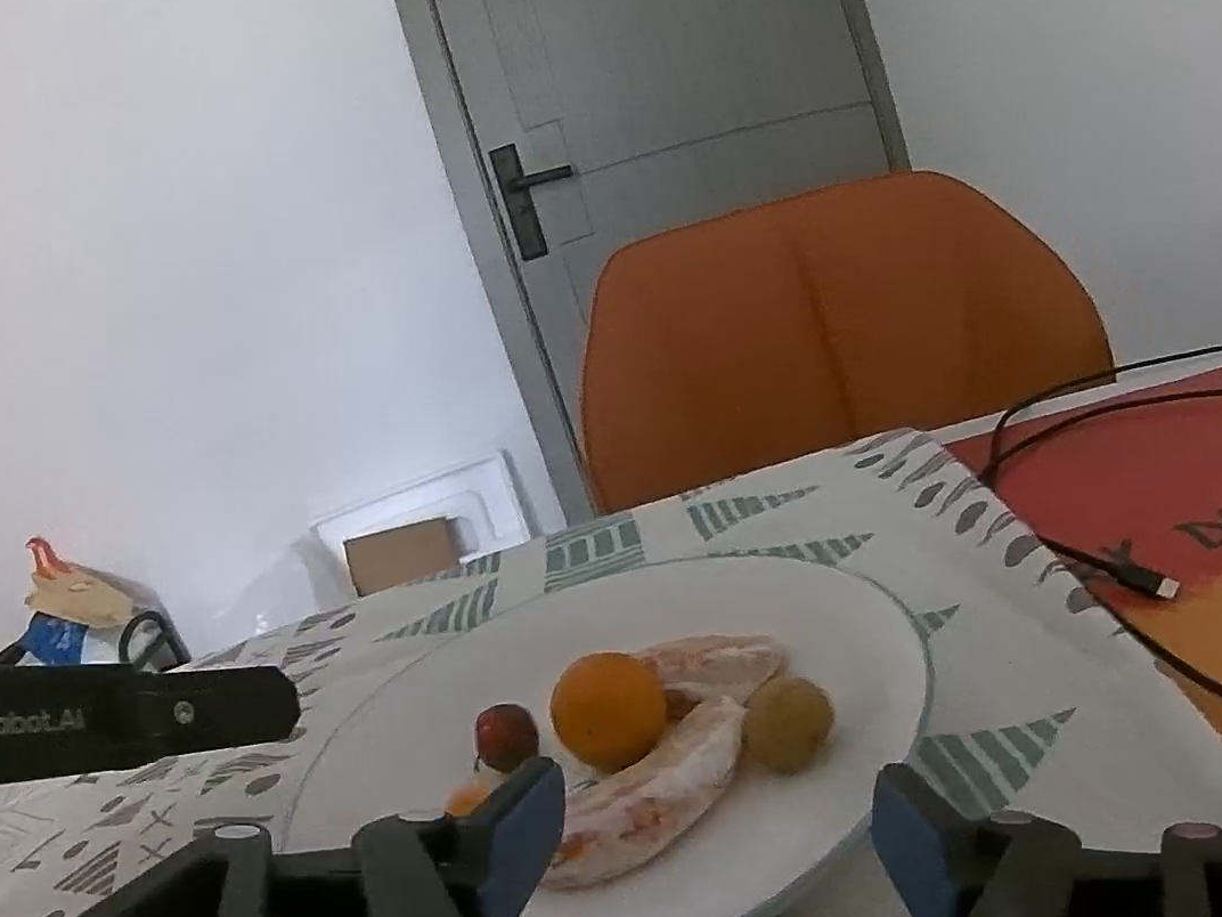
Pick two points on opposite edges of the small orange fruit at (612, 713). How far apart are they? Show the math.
Physical size ≈ 3.9 cm
Endpoints: (551, 713), (666, 713)
Size in pixels = 666 − 551 = 115 px
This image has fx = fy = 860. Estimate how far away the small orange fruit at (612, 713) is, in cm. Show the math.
Distance = focal length × physical size / size in pixels = 860 × 3.9 / 115 = 29.2 cm
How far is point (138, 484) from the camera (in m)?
1.613
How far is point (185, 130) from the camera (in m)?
1.349
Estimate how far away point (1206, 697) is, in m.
0.237
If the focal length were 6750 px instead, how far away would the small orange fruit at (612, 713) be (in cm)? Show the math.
Distance = focal length × physical size / size in pixels = 6750 × 3.9 / 115 = 228.9 cm
